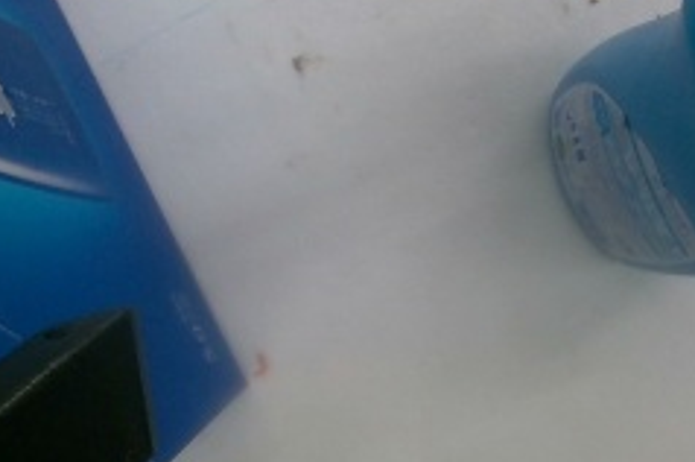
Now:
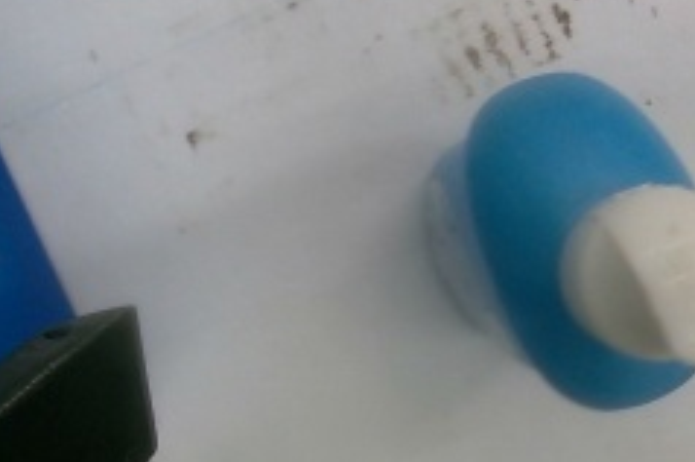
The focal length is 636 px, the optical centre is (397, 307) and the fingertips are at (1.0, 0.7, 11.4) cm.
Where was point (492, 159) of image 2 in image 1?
out of view
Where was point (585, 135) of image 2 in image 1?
out of view
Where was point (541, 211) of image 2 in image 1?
out of view
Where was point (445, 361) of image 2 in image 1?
[569, 292]
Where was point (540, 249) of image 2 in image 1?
out of view
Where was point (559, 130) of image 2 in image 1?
out of view
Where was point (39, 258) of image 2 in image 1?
[146, 197]
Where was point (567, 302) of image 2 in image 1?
out of view
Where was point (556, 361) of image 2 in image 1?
out of view
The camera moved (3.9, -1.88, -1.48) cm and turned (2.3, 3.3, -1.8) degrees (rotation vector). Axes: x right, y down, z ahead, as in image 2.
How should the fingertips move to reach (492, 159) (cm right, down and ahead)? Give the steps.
In image 1: out of view, so can't triangulate
Estimated depth ≈ 14.6 cm
Right of the camera = (x − centre x) × depth ÷ focal length = (492 − 397) × 14.6 ÷ 636 = 2.2 cm
Down from the camera = (y − centre y) × depth ÷ focal length = (159 − 307) × 14.6 ÷ 636 = -3.4 cm
Offset = (right, down, depth) − fingertips = (2.2, -3.4, 14.6) − (1.0, 0.7, 11.4) = (1.2, -4.1, 3.2) cm
Between the fingers? no
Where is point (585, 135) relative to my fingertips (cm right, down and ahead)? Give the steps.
In image 1: out of view, so can't triangulate
Estimated depth ≈ 13.6 cm
Right of the camera = (x − centre x) × depth ÷ focal length = (585 − 397) × 13.6 ÷ 636 = 4.0 cm
Down from the camera = (y − centre y) × depth ÷ focal length = (135 − 307) × 13.6 ÷ 636 = -3.7 cm
Offset = (right, down, depth) − fingertips = (4.0, -3.7, 13.6) − (1.0, 0.7, 11.4) = (3.0, -4.4, 2.2) cm
Between the fingers? no
